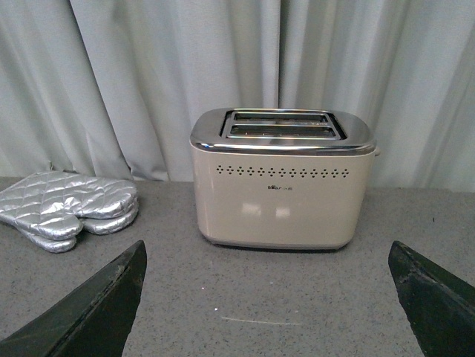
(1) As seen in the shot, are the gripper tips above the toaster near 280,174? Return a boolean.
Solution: False.
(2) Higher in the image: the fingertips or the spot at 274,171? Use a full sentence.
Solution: The spot at 274,171 is higher in the image.
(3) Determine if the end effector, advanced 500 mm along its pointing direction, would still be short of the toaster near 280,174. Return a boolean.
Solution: false
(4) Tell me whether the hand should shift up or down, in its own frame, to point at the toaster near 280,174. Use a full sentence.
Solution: Go down.
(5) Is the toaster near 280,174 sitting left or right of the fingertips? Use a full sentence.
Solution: Measured against the claw, the toaster near 280,174 lies right.
